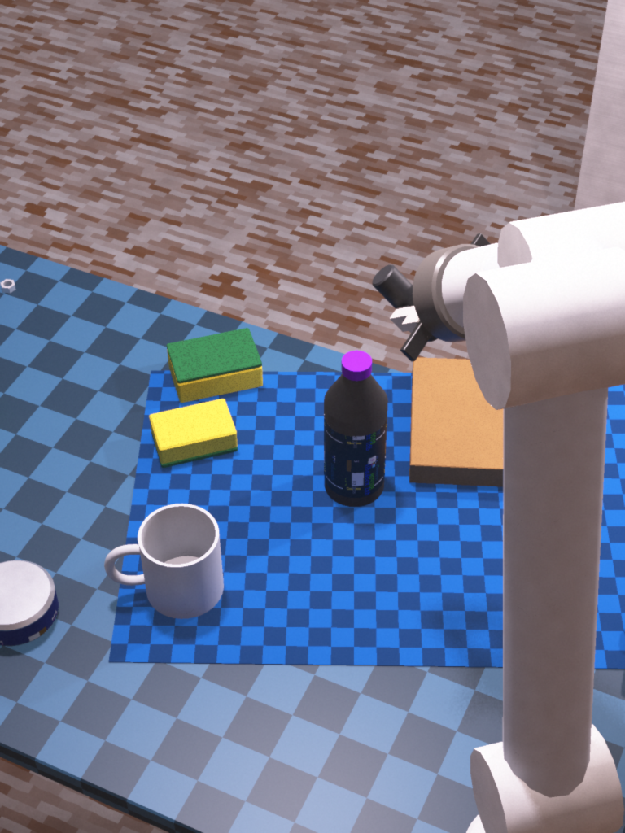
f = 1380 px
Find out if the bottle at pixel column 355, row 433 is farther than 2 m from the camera No
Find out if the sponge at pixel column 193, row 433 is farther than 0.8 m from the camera Yes
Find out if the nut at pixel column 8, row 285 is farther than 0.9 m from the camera Yes
